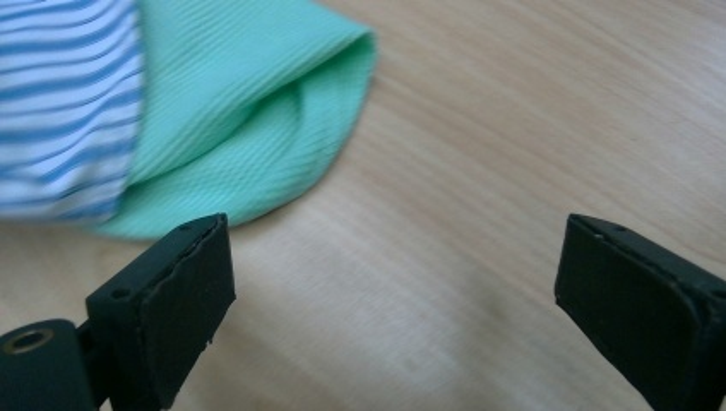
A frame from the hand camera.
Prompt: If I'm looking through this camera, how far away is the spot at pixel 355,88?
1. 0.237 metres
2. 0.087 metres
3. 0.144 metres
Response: 3

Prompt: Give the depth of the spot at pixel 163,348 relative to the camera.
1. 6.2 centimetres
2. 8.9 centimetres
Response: 1

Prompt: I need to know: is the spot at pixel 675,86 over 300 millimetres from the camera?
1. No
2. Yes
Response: 1

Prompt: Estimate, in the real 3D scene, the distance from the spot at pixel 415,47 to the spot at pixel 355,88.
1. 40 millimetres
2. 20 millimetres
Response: 1

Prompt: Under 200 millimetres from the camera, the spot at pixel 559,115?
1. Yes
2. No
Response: 1

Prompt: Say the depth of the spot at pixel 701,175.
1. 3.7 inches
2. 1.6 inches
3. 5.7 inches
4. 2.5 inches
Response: 3

